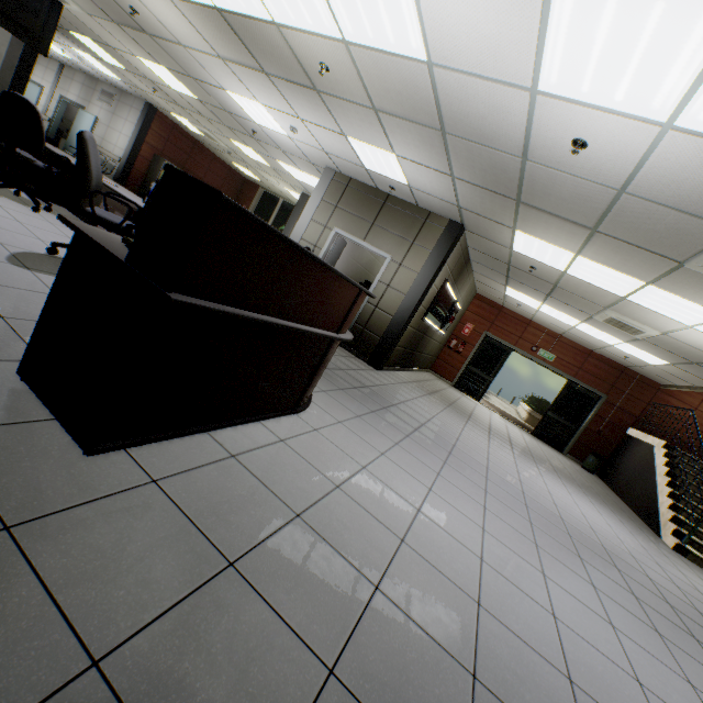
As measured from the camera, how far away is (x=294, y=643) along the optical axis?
120 centimetres

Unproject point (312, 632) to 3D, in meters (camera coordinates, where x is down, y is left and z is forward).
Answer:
(1.02, 0.14, 1.27)

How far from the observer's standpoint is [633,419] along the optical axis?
34.9ft

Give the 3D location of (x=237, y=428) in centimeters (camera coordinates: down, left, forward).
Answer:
(50, 74, 228)

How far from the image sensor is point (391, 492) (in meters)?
2.60

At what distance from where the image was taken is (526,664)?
1.70 metres

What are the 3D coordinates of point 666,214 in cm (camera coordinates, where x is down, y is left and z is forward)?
(-134, -308, 344)

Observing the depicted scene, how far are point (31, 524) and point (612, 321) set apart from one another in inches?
348

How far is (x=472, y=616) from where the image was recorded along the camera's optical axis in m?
1.81

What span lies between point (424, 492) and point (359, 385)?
8.10 ft

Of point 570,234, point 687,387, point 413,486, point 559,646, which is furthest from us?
point 687,387

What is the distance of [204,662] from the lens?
3.33 feet

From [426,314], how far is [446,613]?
674cm

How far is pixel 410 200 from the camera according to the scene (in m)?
7.07

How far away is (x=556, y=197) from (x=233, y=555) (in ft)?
15.8

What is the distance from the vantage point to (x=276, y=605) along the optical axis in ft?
4.24

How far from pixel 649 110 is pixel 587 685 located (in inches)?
143

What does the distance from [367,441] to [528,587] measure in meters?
1.59

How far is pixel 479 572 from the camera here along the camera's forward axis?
2.22m

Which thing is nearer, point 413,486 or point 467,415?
point 413,486

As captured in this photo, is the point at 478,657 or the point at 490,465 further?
the point at 490,465

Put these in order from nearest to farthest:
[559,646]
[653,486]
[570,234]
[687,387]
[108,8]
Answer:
[559,646], [570,234], [108,8], [653,486], [687,387]
